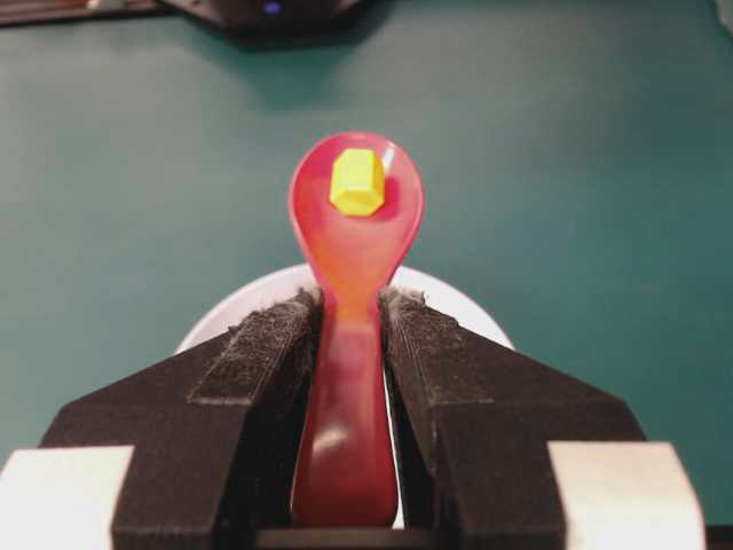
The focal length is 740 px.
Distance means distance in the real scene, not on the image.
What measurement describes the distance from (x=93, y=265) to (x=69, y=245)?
0.024 metres

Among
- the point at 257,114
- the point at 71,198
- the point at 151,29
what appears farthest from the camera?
the point at 151,29

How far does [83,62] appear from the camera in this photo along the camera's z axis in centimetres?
57.5

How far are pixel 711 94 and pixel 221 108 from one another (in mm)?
352

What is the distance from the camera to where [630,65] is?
0.557m

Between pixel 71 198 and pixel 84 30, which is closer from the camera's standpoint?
pixel 71 198

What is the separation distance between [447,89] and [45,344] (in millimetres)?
322

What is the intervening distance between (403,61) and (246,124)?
0.439 ft

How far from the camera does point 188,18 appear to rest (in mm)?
593

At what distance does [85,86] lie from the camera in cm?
55.5

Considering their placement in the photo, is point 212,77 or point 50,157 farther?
point 212,77

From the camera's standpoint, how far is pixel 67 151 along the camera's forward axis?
1.662ft

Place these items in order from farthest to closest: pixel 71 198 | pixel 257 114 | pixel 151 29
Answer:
pixel 151 29 → pixel 257 114 → pixel 71 198

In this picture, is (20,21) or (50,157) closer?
(50,157)

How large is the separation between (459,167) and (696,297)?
0.542 ft

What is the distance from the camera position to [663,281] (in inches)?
16.72

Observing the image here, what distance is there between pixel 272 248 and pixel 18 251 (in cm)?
15.3

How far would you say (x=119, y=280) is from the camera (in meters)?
0.433

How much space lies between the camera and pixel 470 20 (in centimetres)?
60.1

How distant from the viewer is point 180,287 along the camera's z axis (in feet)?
1.407

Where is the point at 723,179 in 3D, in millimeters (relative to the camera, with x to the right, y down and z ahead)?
(232, -68, 478)

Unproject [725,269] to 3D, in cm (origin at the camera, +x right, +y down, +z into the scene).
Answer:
(21.0, -0.9, 42.9)

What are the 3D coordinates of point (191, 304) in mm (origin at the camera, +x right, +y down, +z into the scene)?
(-96, 11, 421)
